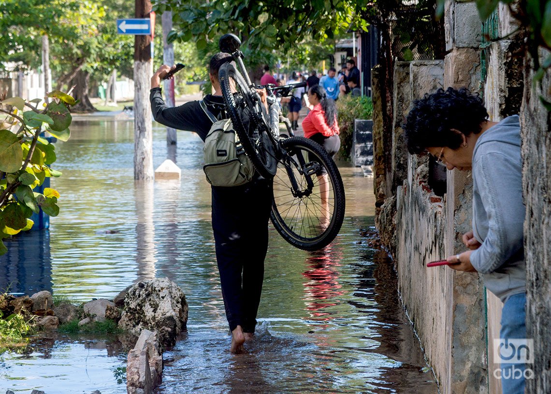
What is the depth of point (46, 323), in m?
10.768
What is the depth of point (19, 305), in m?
10.835
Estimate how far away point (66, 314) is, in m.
11.028
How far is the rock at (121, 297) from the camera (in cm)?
1122.2
